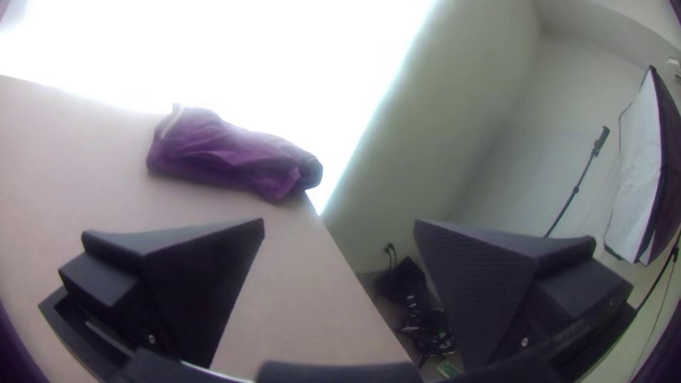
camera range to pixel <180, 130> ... 31.7 cm
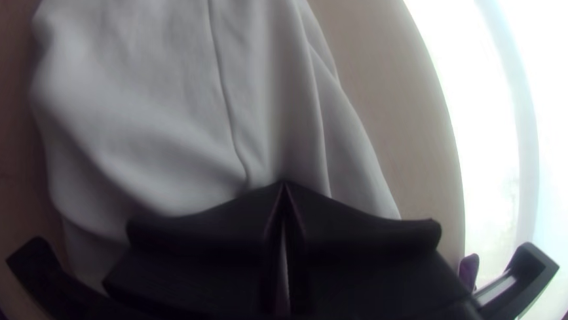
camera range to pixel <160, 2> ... 8.1 cm
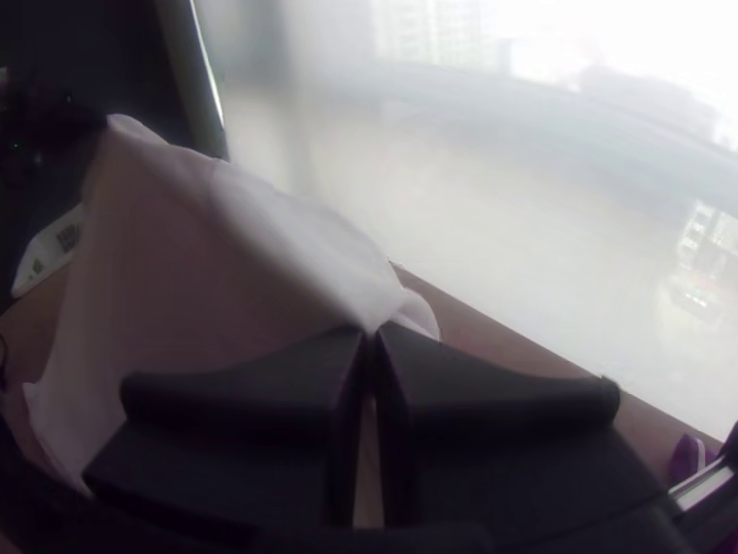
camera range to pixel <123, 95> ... 113.0 cm
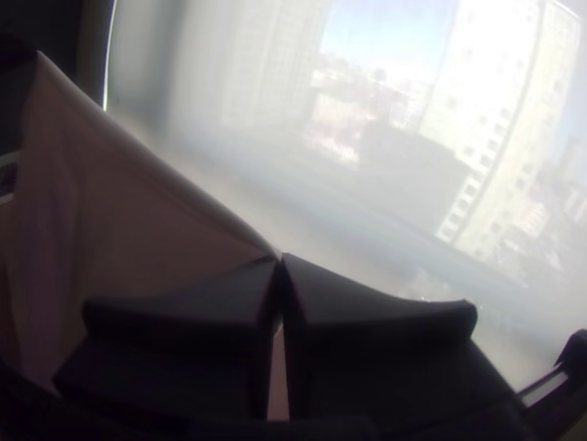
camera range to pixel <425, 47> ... 39.8 cm
